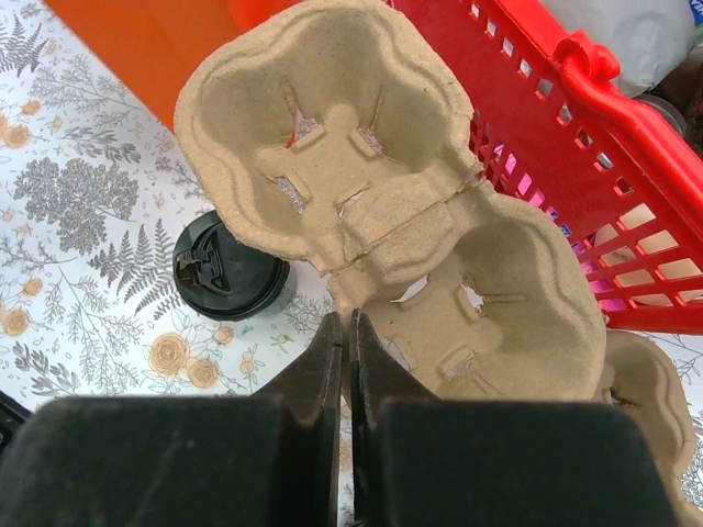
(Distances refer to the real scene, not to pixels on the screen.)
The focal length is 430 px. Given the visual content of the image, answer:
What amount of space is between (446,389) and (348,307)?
0.217 ft

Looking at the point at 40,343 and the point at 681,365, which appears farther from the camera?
the point at 40,343

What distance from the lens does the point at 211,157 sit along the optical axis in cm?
16.1

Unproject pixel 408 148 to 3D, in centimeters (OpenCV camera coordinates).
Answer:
(2.5, -5.2, 18.9)

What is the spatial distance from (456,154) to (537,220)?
39 millimetres

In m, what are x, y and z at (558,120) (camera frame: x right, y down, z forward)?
(0.106, -0.076, 0.221)

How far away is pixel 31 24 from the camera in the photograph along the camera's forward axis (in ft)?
1.755

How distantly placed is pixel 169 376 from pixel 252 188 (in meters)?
0.312

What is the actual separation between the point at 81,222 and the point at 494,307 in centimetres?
45.0

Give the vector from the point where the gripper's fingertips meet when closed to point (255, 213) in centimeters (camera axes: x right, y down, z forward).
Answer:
(-3.3, -3.9, 0.5)

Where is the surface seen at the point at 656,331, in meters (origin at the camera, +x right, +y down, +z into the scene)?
(0.184, 0.038, 0.258)

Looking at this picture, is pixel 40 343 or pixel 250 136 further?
pixel 40 343

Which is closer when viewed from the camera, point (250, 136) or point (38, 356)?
point (250, 136)

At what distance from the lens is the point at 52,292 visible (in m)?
0.444

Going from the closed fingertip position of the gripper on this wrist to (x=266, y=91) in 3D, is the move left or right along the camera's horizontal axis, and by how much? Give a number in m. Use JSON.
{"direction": "left", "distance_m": 0.035}

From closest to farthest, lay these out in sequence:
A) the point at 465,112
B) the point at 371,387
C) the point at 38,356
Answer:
the point at 371,387
the point at 465,112
the point at 38,356

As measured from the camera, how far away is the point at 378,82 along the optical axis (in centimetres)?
18.2

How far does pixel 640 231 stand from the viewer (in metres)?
0.209

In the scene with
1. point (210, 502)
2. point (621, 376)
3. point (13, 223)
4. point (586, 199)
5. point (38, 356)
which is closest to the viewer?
point (210, 502)

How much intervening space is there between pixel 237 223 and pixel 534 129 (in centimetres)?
18.9

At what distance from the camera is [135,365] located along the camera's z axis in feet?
1.361

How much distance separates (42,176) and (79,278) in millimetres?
136

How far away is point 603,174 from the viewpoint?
0.211 meters

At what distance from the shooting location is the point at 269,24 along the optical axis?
17.3cm

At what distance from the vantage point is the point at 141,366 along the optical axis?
16.29 inches

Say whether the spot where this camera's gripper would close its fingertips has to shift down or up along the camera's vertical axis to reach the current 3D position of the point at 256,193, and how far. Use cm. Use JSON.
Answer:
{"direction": "up", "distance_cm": 4.7}

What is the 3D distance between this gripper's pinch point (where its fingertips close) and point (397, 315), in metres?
0.038
